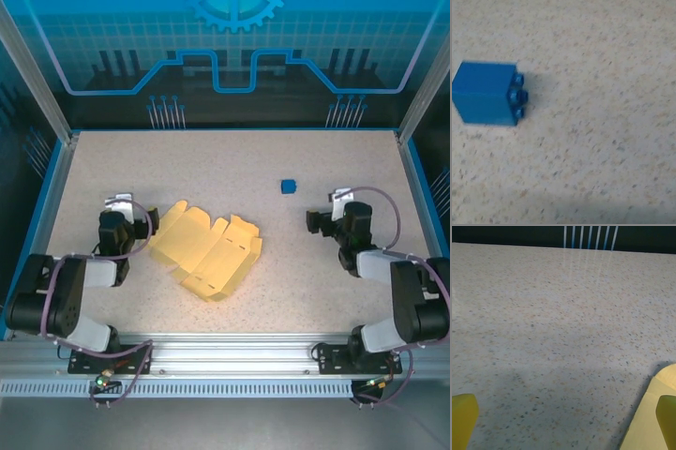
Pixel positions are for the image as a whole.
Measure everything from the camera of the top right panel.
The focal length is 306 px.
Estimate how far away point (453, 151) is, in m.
0.206
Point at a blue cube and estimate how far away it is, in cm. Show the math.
Pixel: (487, 93)
Edges: (486, 124), (490, 62)
Span in pixels = √((490 − 486)² + (124 − 62)²) = 62 px
True span ≈ 4.3 cm
Distance from the camera = focal length × true span ÷ span in pixels = 306 × 4.3 ÷ 62 = 21.2 cm
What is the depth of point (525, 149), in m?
0.209
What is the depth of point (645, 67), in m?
0.261
